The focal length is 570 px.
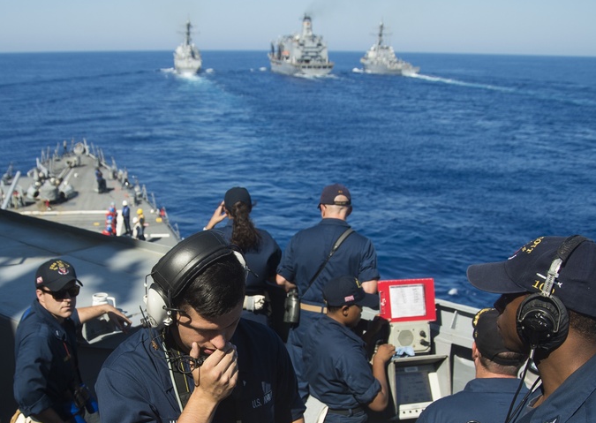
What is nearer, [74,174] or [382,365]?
[382,365]

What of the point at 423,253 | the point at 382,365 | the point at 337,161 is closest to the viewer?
the point at 382,365

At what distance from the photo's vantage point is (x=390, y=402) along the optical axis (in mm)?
4878

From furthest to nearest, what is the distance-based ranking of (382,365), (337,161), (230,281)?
(337,161)
(382,365)
(230,281)

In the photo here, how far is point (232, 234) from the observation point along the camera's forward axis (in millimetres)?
5301

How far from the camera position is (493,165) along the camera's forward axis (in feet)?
144

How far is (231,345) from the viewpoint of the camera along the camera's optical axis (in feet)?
7.33

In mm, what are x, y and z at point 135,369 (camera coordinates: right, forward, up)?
(-652, 2307, -639)

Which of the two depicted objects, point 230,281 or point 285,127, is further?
point 285,127

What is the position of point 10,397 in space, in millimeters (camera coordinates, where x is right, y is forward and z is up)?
(-2605, 5271, -1698)

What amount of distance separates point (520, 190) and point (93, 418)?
36.3 m

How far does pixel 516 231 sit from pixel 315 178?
641 inches

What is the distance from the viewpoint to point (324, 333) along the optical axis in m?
4.10

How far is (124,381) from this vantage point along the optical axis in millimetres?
2273

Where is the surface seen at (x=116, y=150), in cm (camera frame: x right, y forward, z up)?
(-1607, 5226, 538)

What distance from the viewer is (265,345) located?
8.40ft

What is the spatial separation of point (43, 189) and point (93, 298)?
75.2 ft

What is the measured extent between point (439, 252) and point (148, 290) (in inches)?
987

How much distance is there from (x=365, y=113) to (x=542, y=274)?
7022 cm

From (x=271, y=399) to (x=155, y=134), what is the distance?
2308 inches

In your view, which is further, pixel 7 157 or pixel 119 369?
pixel 7 157

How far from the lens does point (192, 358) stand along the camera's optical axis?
7.36 ft

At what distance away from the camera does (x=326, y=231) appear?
17.1ft
